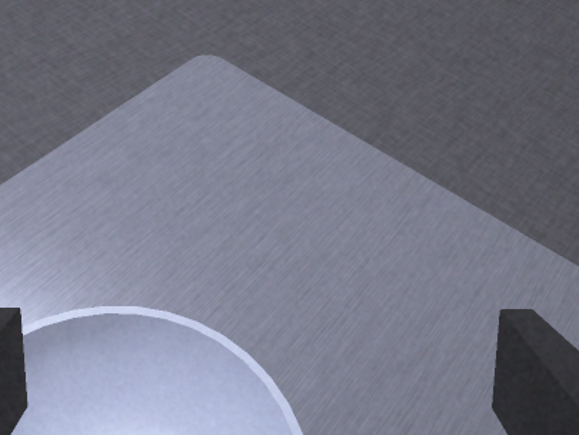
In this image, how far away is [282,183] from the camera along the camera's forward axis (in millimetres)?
328

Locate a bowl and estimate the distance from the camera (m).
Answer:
(146, 422), 0.242 m

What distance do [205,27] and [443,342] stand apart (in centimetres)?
22.5

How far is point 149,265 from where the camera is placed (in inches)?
11.33

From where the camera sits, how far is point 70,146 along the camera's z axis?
323mm

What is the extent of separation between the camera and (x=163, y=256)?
0.956ft

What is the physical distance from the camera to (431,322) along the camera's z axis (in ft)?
0.958

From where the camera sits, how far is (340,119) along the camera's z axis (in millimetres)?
364

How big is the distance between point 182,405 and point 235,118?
159 mm

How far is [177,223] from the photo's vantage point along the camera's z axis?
0.996ft

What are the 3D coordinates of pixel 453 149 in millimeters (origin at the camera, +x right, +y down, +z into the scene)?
(85, -35, 363)

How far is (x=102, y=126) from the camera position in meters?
0.334

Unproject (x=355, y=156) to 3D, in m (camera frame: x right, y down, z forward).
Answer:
(0.033, -0.030, 0.348)

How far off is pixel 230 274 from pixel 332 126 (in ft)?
0.356
